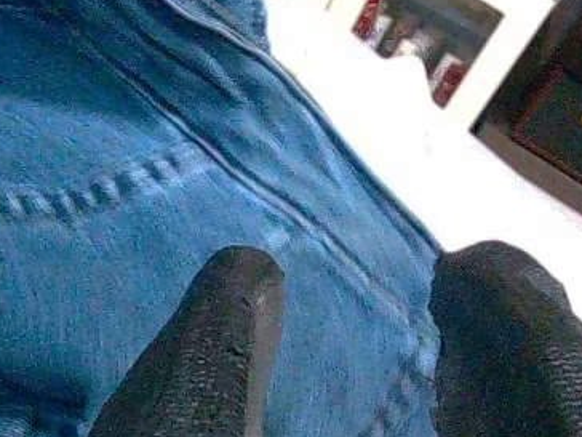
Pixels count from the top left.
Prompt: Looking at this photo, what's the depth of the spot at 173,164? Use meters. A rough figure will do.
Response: 0.17 meters.

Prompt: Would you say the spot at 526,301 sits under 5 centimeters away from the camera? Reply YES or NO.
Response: NO.

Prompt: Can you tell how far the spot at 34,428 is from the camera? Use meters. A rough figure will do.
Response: 0.13 meters.

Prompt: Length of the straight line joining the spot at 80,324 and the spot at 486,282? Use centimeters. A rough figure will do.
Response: 8 centimeters.

